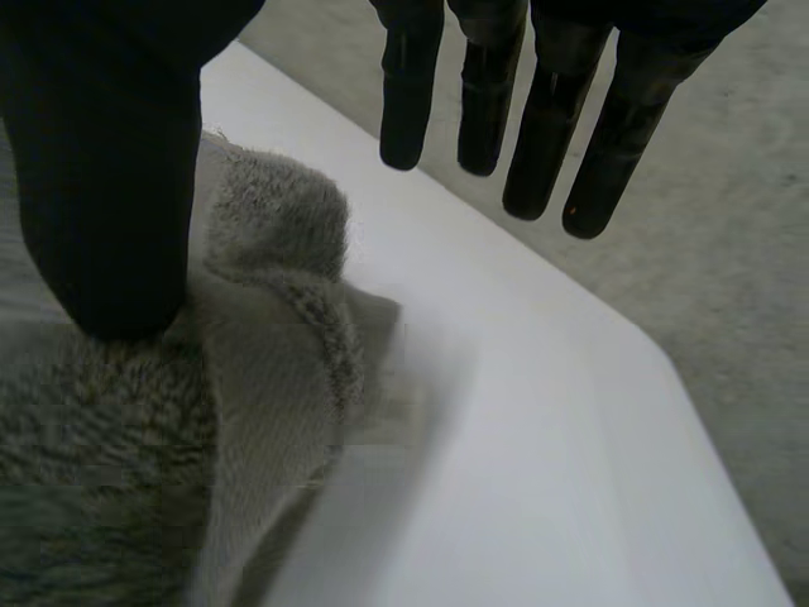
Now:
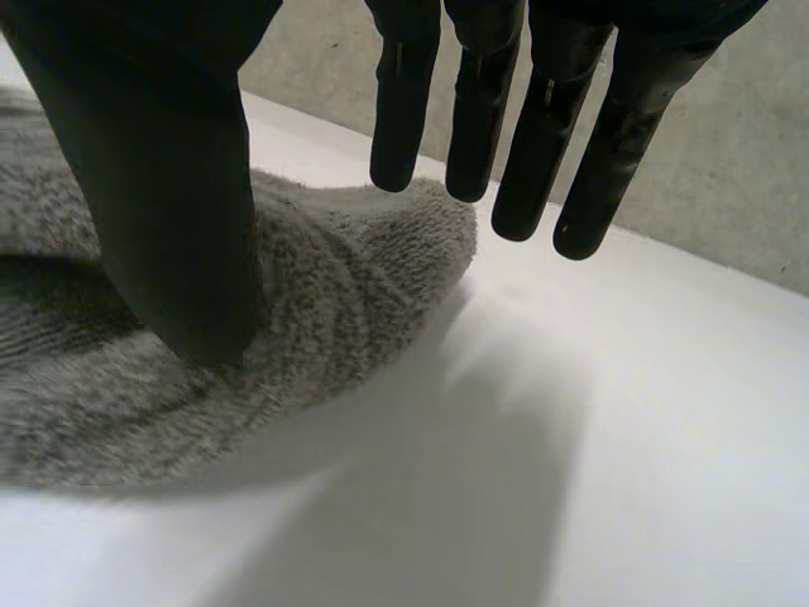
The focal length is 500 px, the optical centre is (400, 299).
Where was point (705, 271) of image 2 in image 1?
[432, 191]
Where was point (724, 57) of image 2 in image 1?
out of view
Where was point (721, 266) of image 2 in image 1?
[450, 192]
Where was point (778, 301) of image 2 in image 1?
[481, 231]
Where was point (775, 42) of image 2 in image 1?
out of view
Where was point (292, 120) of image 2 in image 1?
out of view
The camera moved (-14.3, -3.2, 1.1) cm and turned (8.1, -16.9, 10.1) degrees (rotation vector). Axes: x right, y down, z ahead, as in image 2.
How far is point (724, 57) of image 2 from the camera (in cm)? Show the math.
Match in image 1: out of view, so can't triangulate
Depth ≈ 49.5 cm
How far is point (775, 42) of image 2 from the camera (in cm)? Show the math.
Match in image 1: out of view, so can't triangulate
Depth ≈ 47.4 cm
